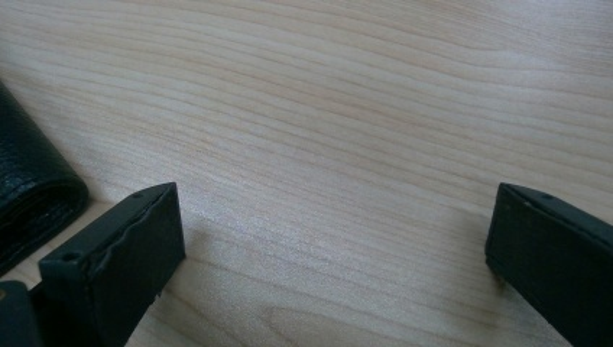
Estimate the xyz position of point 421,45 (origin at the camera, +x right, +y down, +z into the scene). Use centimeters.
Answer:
(5.0, -5.5, 13.5)

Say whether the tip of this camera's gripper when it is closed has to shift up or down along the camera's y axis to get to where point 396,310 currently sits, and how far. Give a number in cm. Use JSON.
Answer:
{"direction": "down", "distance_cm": 3.2}

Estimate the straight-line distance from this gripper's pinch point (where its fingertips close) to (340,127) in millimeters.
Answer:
24

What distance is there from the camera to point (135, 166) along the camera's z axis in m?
0.108

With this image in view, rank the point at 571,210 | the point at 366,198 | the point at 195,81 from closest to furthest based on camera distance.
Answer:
the point at 571,210 → the point at 366,198 → the point at 195,81

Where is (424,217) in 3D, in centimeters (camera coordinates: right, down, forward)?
(3.8, 1.4, 10.0)

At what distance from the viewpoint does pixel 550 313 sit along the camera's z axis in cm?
6.6

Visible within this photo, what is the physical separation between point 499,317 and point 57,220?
132 mm

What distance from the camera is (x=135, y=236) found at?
0.205 ft

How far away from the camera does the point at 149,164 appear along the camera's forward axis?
109mm

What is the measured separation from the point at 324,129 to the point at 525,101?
3.12 inches

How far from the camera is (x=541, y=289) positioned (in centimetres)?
6.8

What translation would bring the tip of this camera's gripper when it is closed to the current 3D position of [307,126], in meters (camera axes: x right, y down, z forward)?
(-0.008, -0.024, 0.003)

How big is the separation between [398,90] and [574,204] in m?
0.070

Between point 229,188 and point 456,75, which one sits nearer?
point 229,188

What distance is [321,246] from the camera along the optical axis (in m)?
0.096

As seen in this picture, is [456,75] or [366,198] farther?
[456,75]

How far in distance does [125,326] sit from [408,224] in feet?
0.257

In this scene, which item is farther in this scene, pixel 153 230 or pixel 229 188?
pixel 229 188

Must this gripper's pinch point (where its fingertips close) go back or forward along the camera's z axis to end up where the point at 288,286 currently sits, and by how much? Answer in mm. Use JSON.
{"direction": "back", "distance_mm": 22}

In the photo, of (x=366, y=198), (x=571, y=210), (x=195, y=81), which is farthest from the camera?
(x=195, y=81)

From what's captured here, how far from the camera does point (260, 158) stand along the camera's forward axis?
11.0cm

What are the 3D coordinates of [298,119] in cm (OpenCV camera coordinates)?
(-0.3, -2.0, 11.7)

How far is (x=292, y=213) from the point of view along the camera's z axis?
3.96 inches

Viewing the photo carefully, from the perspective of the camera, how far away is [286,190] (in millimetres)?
104

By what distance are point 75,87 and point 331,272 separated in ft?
0.402

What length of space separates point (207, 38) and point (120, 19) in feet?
0.144
